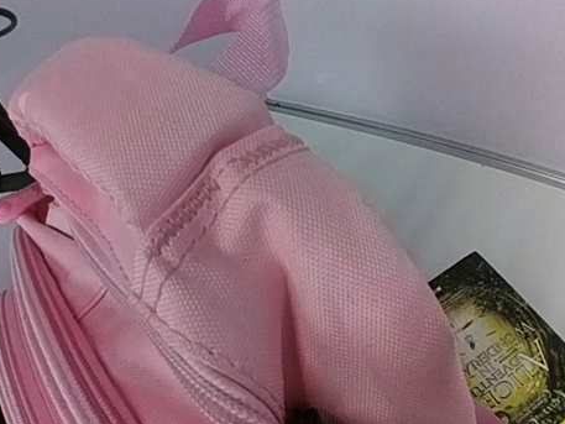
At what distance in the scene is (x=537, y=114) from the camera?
1.668 ft

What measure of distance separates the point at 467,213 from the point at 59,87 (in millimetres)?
545

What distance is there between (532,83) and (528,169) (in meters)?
0.140

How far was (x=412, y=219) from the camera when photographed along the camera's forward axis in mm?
564

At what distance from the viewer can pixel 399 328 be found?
0.276ft

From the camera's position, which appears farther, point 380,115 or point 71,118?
point 380,115

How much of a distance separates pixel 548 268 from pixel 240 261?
0.498 meters

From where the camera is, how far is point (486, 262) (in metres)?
0.454

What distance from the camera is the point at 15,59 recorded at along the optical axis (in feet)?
1.633

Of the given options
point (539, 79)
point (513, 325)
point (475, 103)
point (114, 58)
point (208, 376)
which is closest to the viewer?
point (208, 376)

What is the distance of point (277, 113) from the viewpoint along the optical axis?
84.3 centimetres

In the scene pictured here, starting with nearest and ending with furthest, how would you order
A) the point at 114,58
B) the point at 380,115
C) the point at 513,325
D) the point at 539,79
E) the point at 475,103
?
1. the point at 114,58
2. the point at 513,325
3. the point at 539,79
4. the point at 475,103
5. the point at 380,115

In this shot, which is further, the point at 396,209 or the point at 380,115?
the point at 380,115

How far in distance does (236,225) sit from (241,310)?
0.017 meters

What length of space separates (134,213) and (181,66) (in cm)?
4.1

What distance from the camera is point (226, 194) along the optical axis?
0.084m

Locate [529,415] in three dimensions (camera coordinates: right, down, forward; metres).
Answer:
(0.236, 0.196, 0.329)

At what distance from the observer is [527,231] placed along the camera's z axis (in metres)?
0.492

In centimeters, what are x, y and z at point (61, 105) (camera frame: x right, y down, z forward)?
(-5.2, -2.5, 8.8)

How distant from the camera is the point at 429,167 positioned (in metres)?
0.619

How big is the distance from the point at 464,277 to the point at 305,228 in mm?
426

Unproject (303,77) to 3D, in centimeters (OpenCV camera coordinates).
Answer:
(3.9, -25.4, 77.6)

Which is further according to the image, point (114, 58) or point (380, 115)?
point (380, 115)
